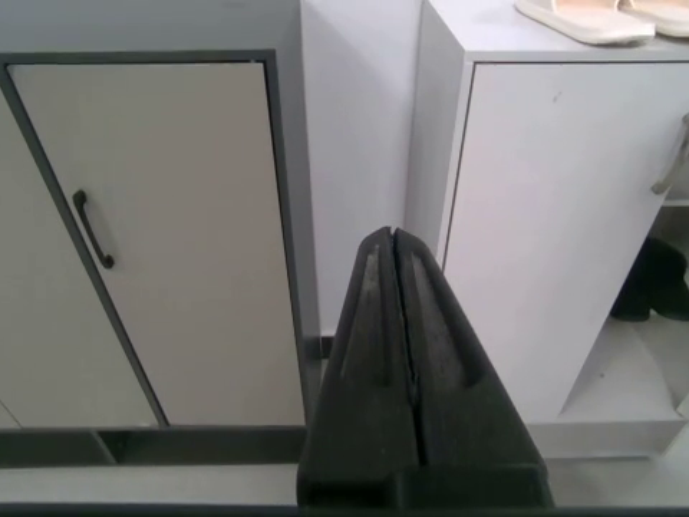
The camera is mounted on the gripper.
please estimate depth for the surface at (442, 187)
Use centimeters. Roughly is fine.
About 61 centimeters.
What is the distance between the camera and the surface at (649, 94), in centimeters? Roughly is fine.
About 52 centimeters.
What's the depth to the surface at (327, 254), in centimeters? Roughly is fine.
About 102 centimeters.
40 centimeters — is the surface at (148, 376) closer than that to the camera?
No.
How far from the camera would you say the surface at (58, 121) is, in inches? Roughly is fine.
About 21 inches.
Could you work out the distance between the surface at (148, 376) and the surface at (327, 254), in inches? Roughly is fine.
About 17 inches.
